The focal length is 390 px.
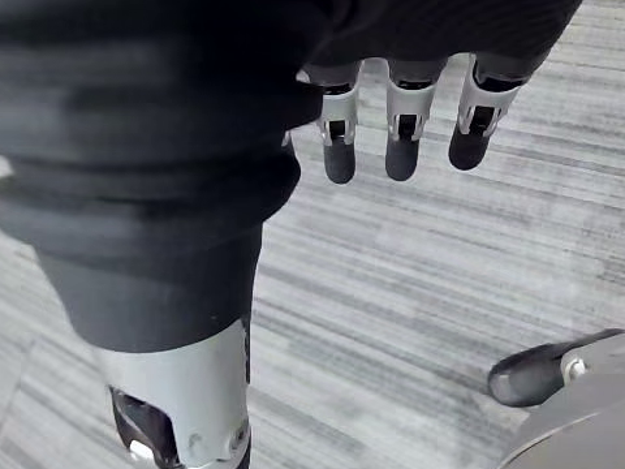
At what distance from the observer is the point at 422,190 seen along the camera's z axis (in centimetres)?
61.2

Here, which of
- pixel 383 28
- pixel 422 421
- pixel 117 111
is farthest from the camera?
pixel 422 421

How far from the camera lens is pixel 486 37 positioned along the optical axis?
0.270ft

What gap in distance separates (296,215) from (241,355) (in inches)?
24.07

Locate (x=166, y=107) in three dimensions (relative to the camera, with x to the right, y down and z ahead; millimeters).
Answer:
(-17, -15, 49)

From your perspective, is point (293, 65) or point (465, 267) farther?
point (465, 267)

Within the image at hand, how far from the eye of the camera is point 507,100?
14.0 cm

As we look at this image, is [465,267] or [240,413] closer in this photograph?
[240,413]

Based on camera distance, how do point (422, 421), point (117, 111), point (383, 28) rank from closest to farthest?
1. point (117, 111)
2. point (383, 28)
3. point (422, 421)

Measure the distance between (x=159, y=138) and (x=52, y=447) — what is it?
936 mm

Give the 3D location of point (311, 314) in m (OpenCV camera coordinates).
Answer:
(0.000, 0.129, 0.626)

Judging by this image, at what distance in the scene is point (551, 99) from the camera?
0.587 metres

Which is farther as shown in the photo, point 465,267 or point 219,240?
point 465,267

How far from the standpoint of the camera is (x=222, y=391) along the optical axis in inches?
2.72

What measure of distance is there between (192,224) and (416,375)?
56.2 cm

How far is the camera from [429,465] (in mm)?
514

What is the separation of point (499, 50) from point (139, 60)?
0.079m

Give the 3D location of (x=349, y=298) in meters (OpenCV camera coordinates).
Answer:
(0.059, 0.102, 0.613)

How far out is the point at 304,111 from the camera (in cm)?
6.2

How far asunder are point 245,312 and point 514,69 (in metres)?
0.096

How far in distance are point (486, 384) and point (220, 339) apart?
1.813 ft

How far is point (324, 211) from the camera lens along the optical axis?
664 millimetres

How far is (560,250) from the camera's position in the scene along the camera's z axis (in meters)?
0.530
